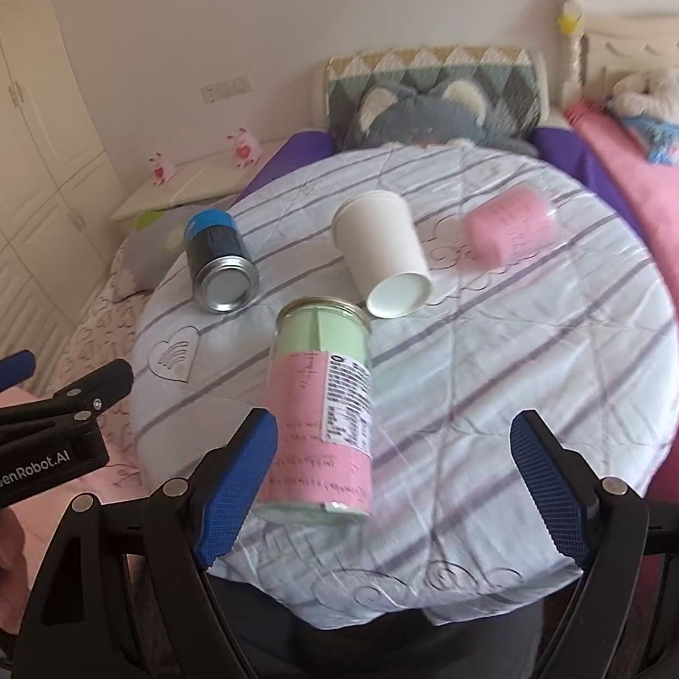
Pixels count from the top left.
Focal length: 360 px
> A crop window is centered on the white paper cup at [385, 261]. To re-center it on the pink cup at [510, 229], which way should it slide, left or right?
Right.
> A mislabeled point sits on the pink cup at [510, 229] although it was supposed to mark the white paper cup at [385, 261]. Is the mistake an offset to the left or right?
Right.
